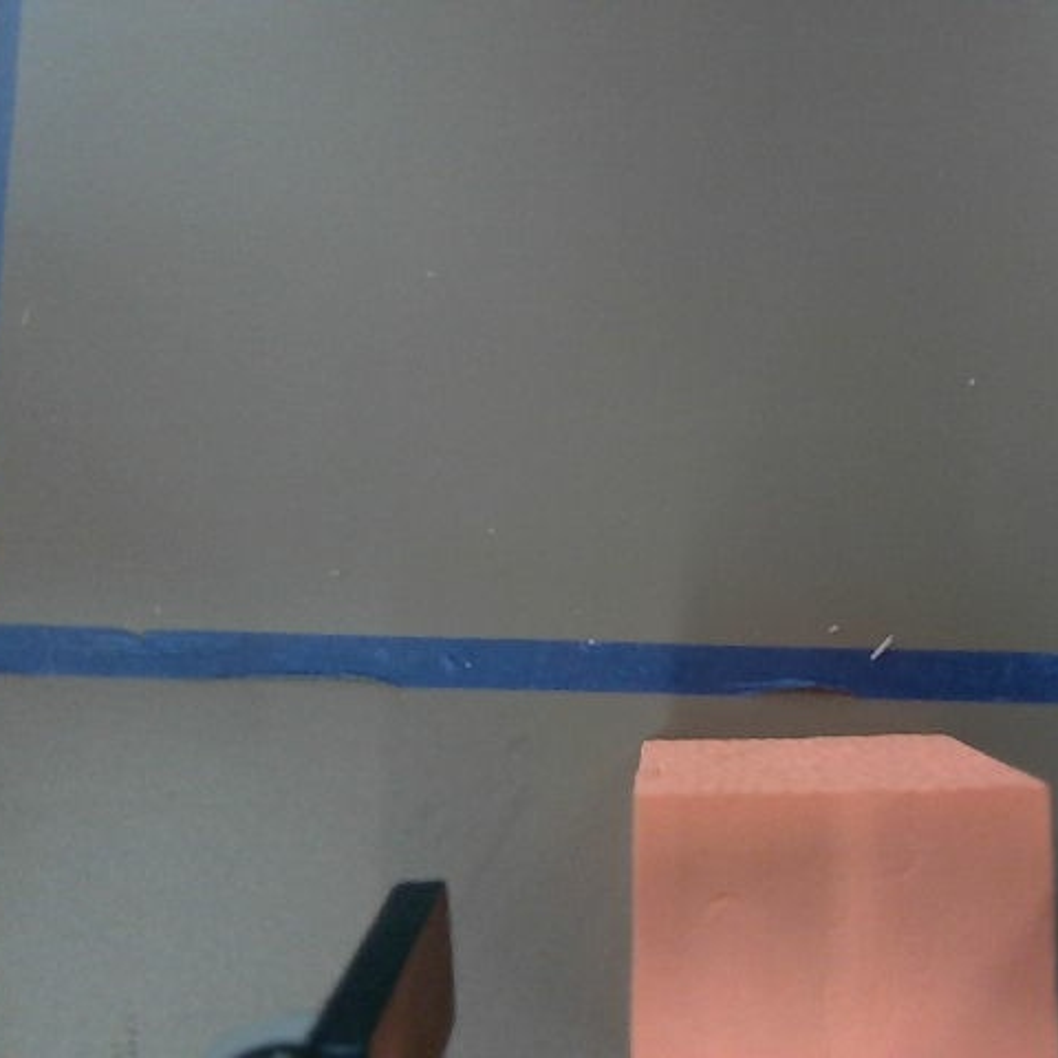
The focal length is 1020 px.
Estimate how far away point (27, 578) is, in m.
0.20
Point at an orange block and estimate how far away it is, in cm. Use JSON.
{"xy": [843, 893], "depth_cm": 13.4}
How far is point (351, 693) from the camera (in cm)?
19.9
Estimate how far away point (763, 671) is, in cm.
19.9
